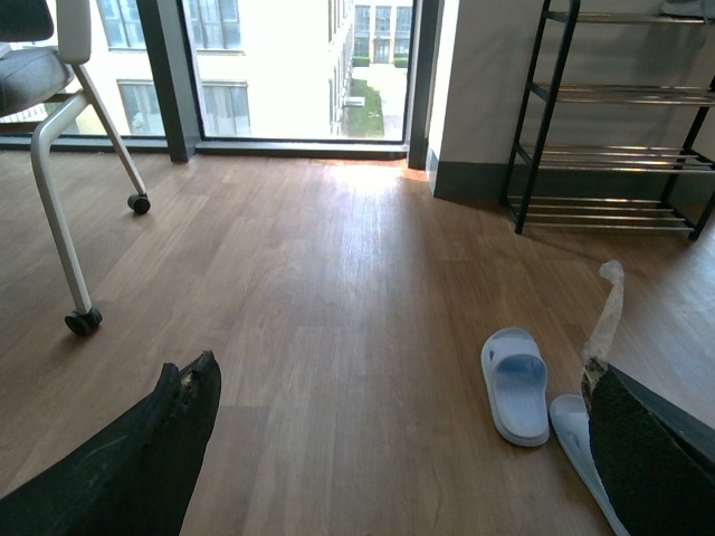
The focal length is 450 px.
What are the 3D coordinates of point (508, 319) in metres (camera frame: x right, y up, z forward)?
(0.300, -0.090, 0.879)

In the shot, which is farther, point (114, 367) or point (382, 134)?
point (382, 134)

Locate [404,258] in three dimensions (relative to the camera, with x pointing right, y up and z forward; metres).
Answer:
(0.115, 0.038, 1.069)

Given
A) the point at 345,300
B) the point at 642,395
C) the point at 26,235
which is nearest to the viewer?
the point at 642,395

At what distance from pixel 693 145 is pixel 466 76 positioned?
26.89 inches

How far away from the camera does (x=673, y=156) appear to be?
1.247 metres

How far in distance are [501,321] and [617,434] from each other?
32.53 inches

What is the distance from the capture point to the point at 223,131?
1789mm

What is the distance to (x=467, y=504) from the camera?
582 millimetres

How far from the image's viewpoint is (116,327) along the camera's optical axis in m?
0.862

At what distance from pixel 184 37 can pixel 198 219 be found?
0.748 m

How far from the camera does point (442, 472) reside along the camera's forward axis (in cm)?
61.9

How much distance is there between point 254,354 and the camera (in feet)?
2.627

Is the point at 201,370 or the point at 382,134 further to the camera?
the point at 382,134

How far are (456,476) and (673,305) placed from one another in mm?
635

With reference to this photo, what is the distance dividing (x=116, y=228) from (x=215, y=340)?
58.1 centimetres

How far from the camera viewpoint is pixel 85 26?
79.3 centimetres

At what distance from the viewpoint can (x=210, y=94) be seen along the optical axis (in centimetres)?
170.8

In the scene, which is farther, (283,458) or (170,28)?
(170,28)

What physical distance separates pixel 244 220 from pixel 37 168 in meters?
0.545

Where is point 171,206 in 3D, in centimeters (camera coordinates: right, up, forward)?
(-54.7, 20.1, 130.9)

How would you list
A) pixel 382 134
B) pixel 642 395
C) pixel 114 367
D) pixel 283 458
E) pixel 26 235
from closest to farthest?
pixel 642 395 < pixel 283 458 < pixel 114 367 < pixel 26 235 < pixel 382 134

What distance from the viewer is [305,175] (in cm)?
149.1
